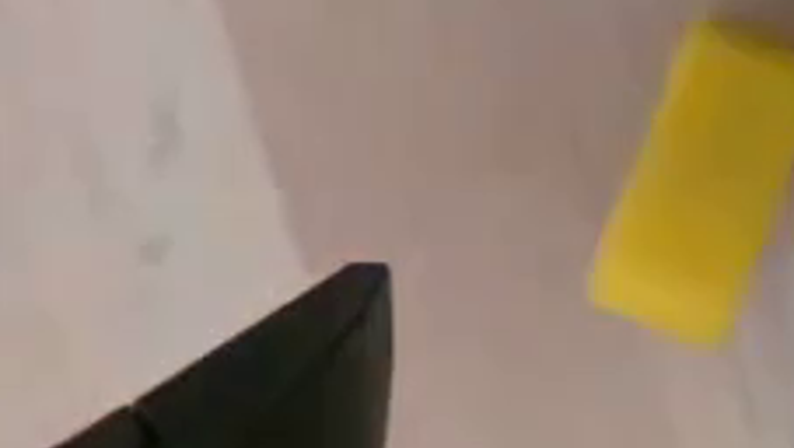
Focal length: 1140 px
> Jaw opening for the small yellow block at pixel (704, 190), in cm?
1.8 cm
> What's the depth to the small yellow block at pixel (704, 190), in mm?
Estimated at 135 mm.
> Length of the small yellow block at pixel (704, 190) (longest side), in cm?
Around 3.7 cm, longest side.
